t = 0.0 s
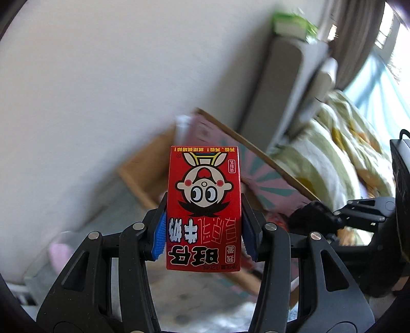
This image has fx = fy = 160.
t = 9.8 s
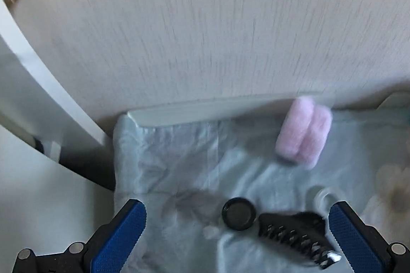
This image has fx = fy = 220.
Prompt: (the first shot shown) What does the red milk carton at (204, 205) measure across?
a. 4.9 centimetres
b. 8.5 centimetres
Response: a. 4.9 centimetres

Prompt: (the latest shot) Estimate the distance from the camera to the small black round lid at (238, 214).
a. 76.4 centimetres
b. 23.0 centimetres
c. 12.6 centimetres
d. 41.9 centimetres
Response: b. 23.0 centimetres

